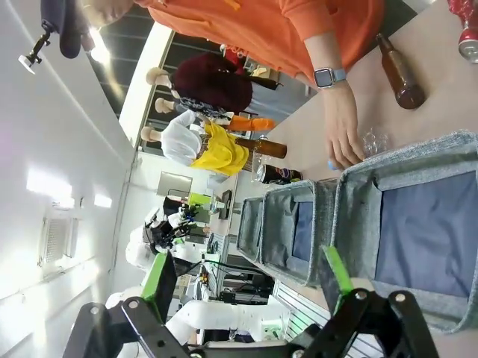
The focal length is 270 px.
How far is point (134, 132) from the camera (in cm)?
522.5
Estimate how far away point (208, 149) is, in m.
2.679
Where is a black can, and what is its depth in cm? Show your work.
Location: (269, 174)
Endpoints: (257, 173), (302, 176)
Span in pixels = √((302 - 257)² + (176 - 173)²) = 45 px
Actual span ≈ 14.2 cm
Depth = focal length × actual span / span in pixels = 270 × 14.2 / 45 = 85.2 cm
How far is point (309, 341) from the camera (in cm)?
62.6
